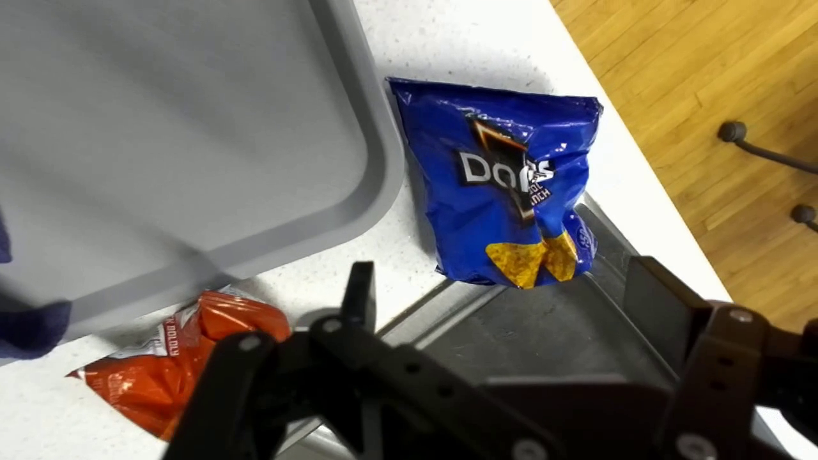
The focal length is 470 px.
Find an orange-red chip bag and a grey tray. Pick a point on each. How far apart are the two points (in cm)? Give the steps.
Orange-red chip bag: at (166, 367), depth ≈ 29.6 cm
Grey tray: at (191, 128), depth ≈ 25.3 cm
Difference in the image plane ≈ 14.7 cm
Depth difference = 29.6 − 25.3 = 4.3 cm
Total distance = √(difference in the image plane² + depth difference²) = √(14.7² + 4.3²) = 15.3 cm
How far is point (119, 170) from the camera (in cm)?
25.9
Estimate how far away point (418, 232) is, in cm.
32.1
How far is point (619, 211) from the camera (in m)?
0.34
